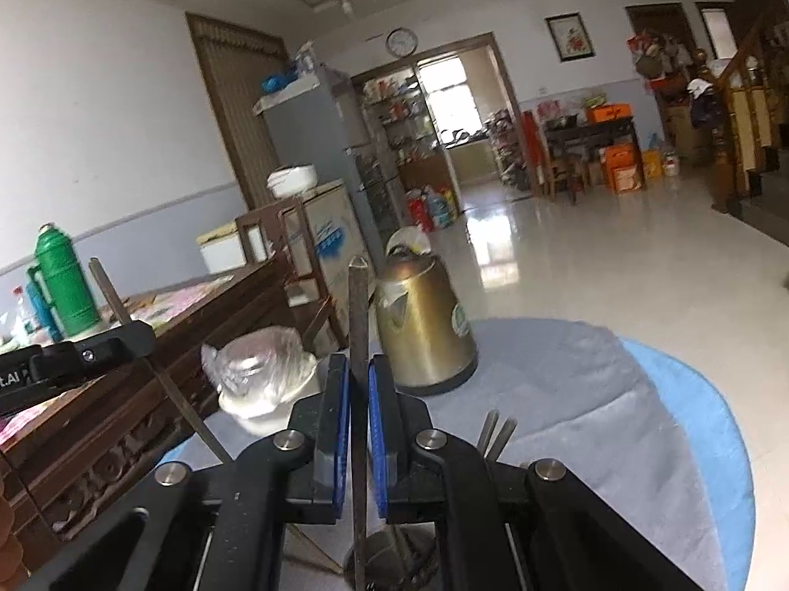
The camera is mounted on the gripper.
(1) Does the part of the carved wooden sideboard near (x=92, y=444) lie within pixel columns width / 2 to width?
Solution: no
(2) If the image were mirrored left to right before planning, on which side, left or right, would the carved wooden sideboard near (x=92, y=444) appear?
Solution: right
